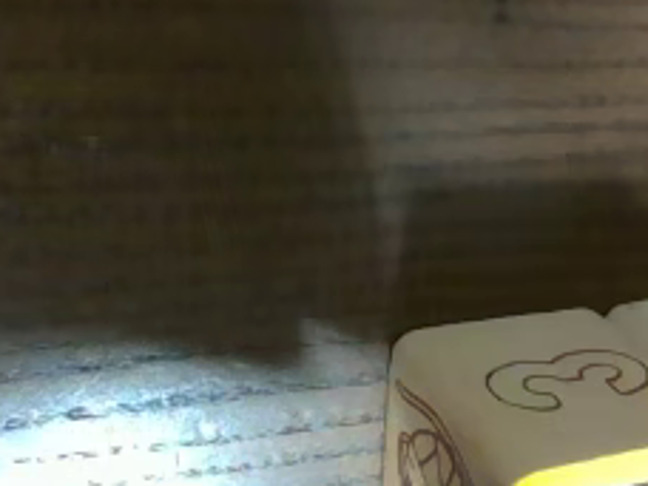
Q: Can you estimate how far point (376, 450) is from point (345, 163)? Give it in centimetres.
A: 3.9
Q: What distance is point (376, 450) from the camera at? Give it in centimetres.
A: 11.8
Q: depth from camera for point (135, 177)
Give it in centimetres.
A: 9.6
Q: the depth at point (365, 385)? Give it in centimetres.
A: 11.4
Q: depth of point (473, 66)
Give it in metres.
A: 0.102
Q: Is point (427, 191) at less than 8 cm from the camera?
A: No
